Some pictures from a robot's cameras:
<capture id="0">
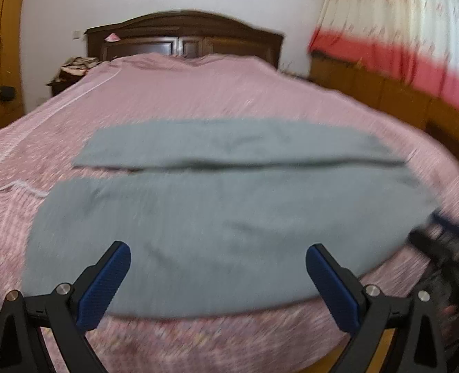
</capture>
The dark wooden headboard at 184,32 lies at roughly 1.788 m from the camera.
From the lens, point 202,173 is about 0.270 m away.
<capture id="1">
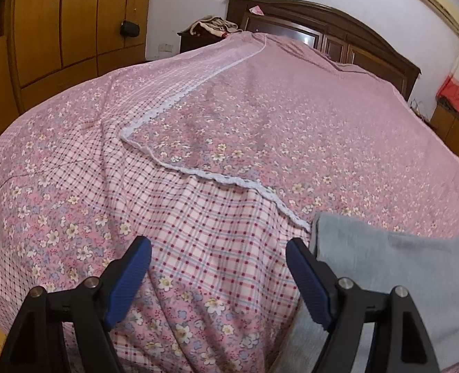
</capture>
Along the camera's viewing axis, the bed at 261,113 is 0.309 m out.
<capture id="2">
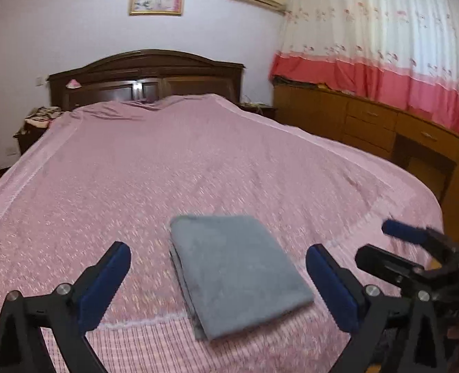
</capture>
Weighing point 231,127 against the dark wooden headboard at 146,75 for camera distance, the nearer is point 231,127.
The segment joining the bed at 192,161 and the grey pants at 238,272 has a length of 0.428 m.
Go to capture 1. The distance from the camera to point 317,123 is 0.331 m.
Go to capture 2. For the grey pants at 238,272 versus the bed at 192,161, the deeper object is the bed.
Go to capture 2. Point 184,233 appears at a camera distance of 0.283 m.
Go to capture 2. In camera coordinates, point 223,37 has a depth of 2.197 m.
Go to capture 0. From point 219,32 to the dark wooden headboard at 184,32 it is 0.383 m.
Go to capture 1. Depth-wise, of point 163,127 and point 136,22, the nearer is point 163,127.
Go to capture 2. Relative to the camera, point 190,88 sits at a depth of 2.196 m.
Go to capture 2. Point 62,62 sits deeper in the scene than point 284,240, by 1.078 m.
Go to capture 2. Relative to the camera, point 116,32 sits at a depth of 1.594 m.
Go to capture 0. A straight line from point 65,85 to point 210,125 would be 1.833 m long.
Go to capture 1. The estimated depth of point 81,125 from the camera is 0.186 m.
